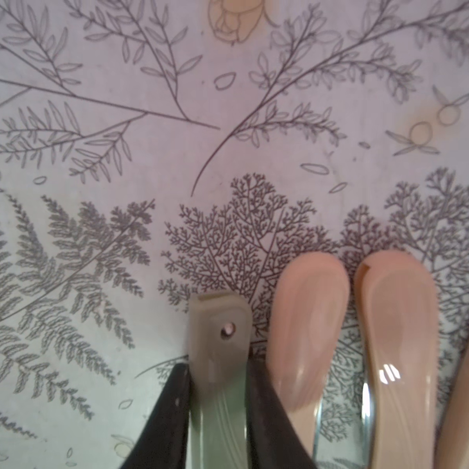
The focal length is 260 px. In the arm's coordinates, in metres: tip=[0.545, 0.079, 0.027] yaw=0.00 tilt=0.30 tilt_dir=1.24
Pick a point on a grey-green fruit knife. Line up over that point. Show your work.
Grey-green fruit knife: pixel (218, 329)
Spot straight below the gripper: (218, 383)
Gap right in the picture ≈ 0.000 m
Gap up in the picture ≈ 0.024 m
Picture right, in the arm's axes = (cos(yaw), sin(yaw)) = (cos(0.00), sin(0.00)) = (1.000, 0.000)
Picture up, in the arm's axes = (-sin(yaw), cos(yaw)) = (0.000, 1.000)
Move = gap right * picture right + gap up * picture up = 0.000 * (1.000, 0.000) + 0.024 * (0.000, 1.000) = (0.000, 0.024) m
Target = tip + move = (0.545, 0.079) + (0.000, 0.024) = (0.545, 0.103) m
Length of the move = sqrt(0.000^2 + 0.024^2) = 0.024 m
Lined up already (within 0.02 m)? 0.024 >= 0.02, so no
